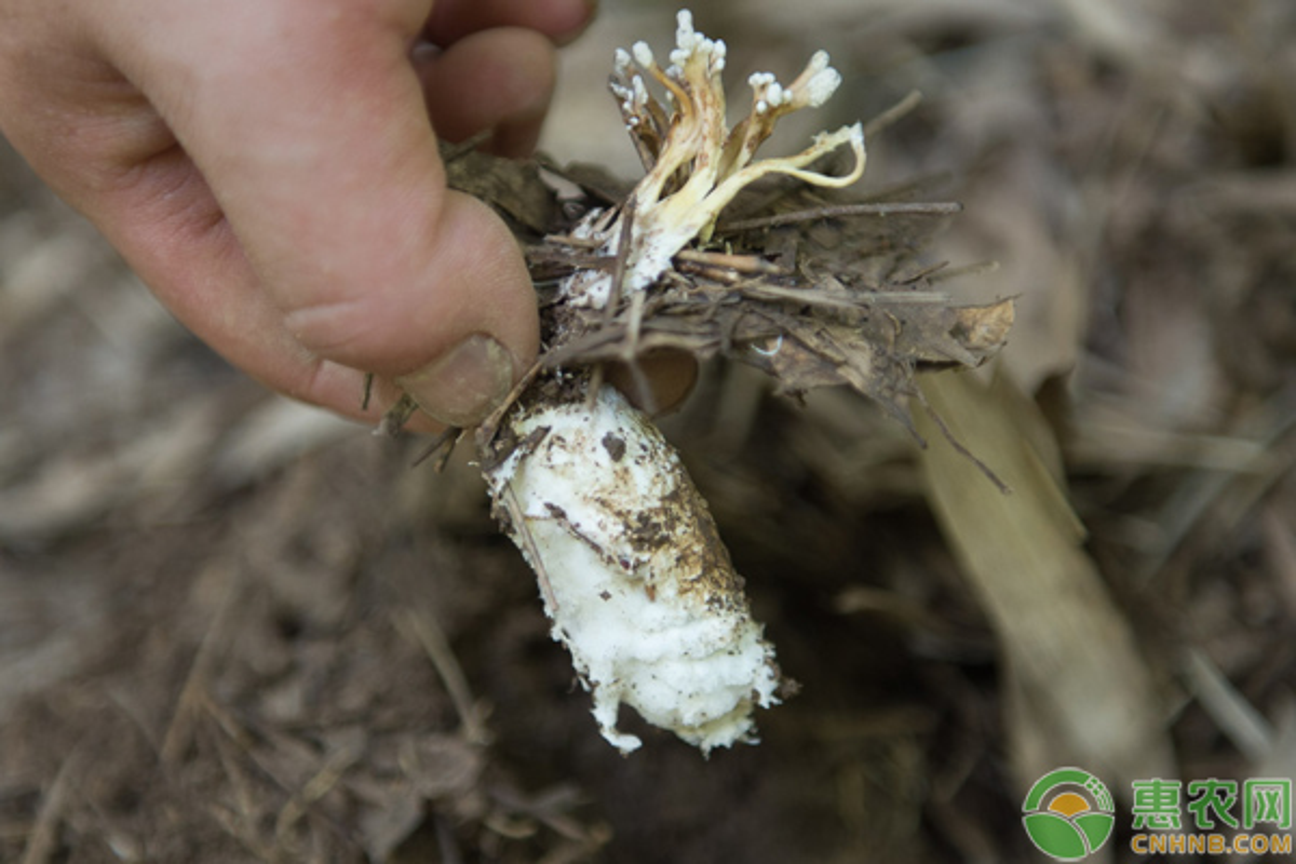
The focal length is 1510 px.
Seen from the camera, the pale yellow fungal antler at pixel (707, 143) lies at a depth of 15 centimetres.
